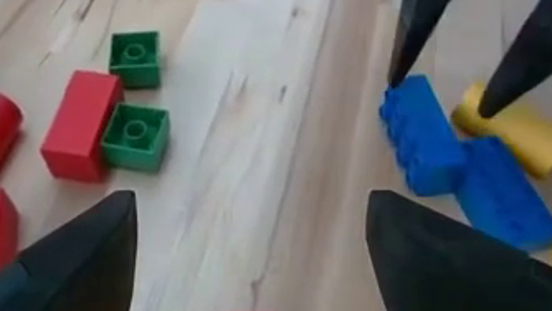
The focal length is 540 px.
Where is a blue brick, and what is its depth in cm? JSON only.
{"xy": [499, 200], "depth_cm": 27.8}
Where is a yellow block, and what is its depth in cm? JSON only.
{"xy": [532, 134], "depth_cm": 29.9}
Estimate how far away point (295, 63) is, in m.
0.369
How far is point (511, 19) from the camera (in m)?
0.391
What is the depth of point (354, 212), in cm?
30.0
